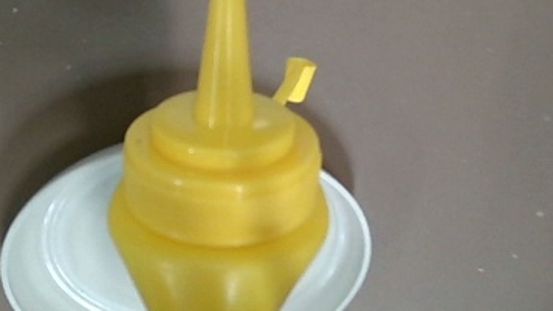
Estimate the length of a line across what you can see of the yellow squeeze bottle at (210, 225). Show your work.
Physical span: about 4.3 cm
Endpoints: (120, 187), (307, 267)
Span in pixels = sqrt((307 - 120)^2 + (267 - 187)^2) = 203 px
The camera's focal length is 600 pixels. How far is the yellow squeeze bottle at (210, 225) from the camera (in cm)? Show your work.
Depth = focal length * physical span / span in pixels = 600 * 4.3 / 203 = 12.7 cm
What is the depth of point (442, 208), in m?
0.360
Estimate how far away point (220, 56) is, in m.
0.121
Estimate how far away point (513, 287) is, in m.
0.425
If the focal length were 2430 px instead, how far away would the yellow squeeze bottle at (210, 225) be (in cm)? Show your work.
Depth = focal length * physical span / span in pixels = 2430 * 4.3 / 203 = 51.5 cm
